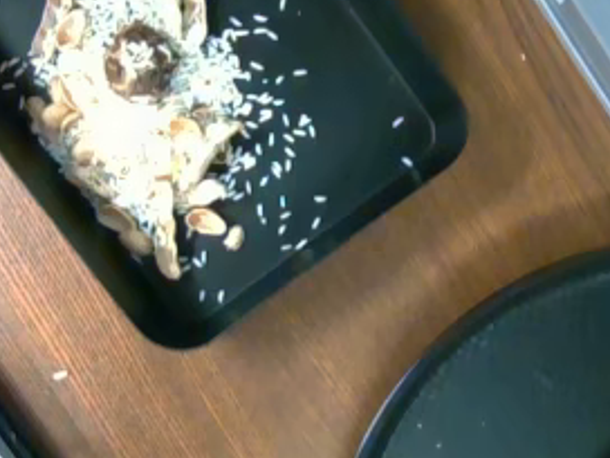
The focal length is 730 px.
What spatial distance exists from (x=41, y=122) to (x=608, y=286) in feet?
1.011

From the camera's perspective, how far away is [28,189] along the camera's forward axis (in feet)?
1.171

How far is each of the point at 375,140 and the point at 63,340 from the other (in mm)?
193

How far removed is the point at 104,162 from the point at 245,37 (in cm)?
9.6

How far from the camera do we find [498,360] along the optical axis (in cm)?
38.2

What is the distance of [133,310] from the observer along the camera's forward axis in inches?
14.24

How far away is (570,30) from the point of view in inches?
14.84

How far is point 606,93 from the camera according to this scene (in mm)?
375

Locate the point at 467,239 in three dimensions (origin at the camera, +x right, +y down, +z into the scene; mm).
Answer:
(88, 5, 384)

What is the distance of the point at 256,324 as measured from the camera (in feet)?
1.278

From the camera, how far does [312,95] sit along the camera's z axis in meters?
0.383

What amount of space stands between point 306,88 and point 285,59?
18mm

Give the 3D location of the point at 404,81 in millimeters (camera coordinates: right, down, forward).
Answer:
(53, -76, 380)

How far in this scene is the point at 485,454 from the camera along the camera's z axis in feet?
1.258

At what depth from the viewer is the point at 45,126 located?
15.23 inches

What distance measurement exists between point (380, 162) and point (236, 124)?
0.250 feet

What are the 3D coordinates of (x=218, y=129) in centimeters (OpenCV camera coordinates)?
(-4.3, -5.0, 38.1)

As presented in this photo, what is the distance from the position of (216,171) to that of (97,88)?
71 mm
